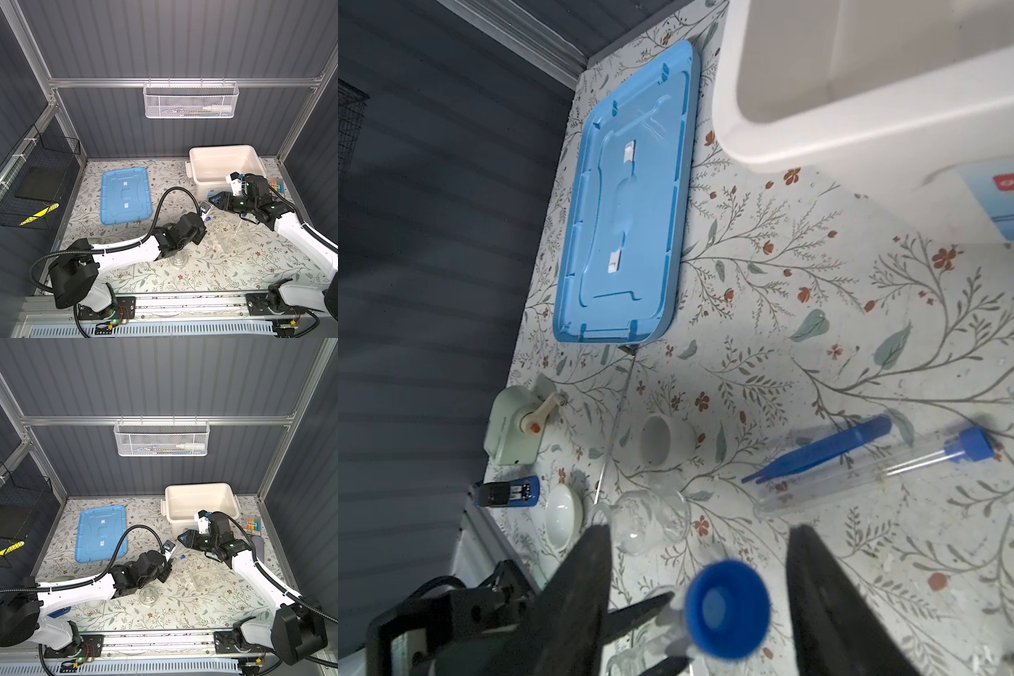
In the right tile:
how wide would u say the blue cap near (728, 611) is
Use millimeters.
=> 16mm
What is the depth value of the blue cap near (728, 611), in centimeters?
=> 7.5cm
